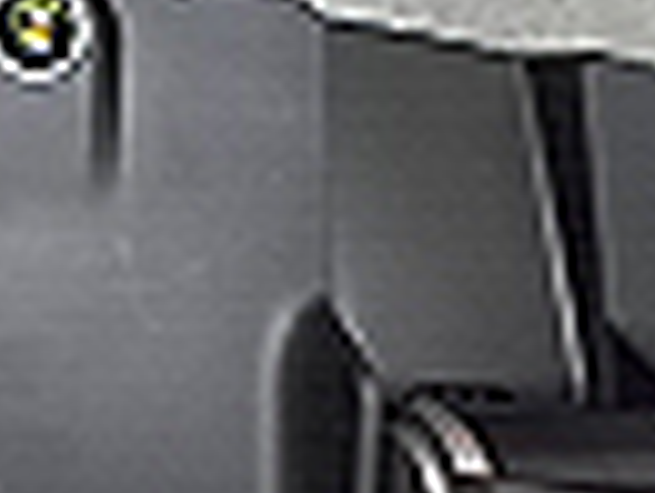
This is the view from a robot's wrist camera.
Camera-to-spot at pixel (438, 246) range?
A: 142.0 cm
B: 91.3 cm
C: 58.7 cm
C: 58.7 cm
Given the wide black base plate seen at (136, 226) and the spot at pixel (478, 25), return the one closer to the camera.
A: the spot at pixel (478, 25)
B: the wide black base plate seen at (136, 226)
B: the wide black base plate seen at (136, 226)
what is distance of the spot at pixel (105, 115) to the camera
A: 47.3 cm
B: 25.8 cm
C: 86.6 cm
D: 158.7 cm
A: 47.3 cm
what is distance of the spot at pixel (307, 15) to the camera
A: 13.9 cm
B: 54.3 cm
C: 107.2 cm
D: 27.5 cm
B: 54.3 cm
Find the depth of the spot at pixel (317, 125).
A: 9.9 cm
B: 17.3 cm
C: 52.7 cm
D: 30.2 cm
C: 52.7 cm
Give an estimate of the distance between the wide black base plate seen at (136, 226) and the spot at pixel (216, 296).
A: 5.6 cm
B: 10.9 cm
A: 5.6 cm
